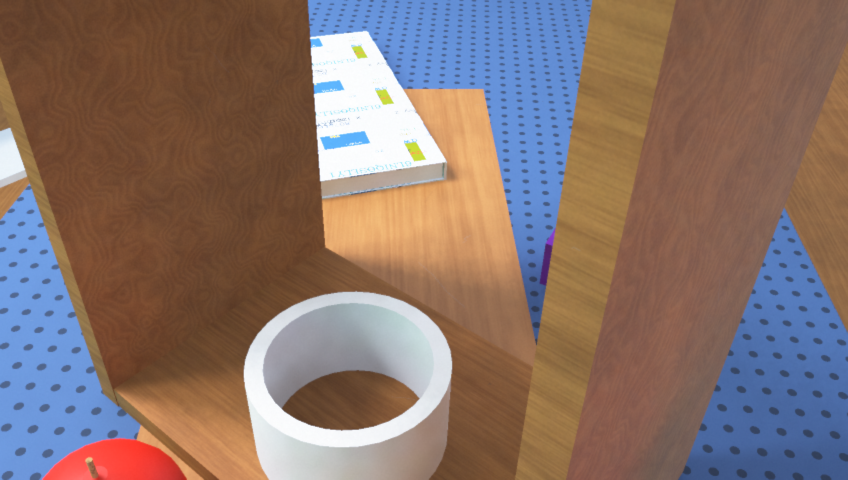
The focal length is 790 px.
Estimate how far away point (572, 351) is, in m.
0.164
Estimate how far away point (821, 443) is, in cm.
39.9
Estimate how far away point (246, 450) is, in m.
0.371
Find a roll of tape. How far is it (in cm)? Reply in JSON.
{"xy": [340, 347], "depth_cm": 39.9}
